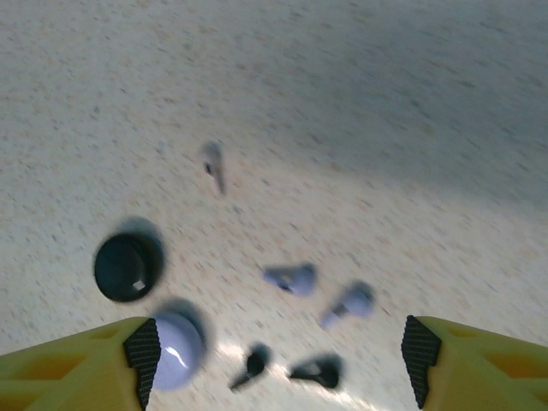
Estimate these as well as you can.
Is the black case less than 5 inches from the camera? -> no
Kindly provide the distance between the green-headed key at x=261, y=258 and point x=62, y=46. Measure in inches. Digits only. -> not found
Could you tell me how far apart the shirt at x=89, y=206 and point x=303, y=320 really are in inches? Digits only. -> not visible
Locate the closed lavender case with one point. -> x=175, y=349
